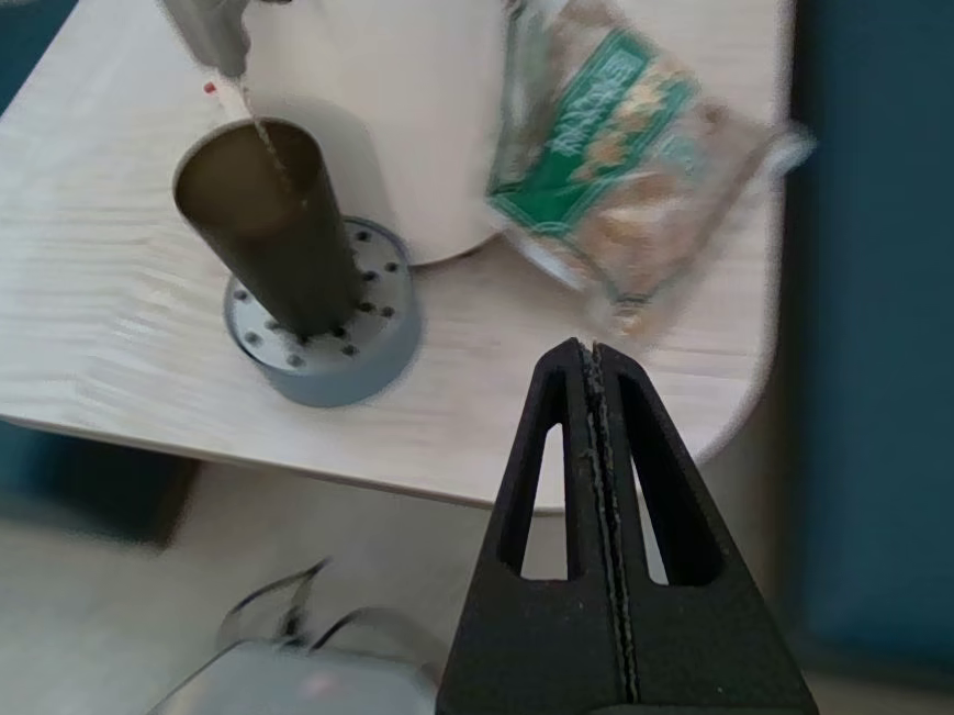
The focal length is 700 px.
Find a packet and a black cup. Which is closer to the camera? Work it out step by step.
Packet: at (628, 155), depth ≈ 45.0 cm
Black cup: at (257, 204), depth ≈ 35.5 cm
Depths: 35.5 < 45.0
Closer: black cup
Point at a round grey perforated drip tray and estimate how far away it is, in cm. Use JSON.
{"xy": [329, 369], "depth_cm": 42.8}
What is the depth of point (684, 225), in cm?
45.1
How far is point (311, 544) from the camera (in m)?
1.143
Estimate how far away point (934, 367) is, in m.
0.779
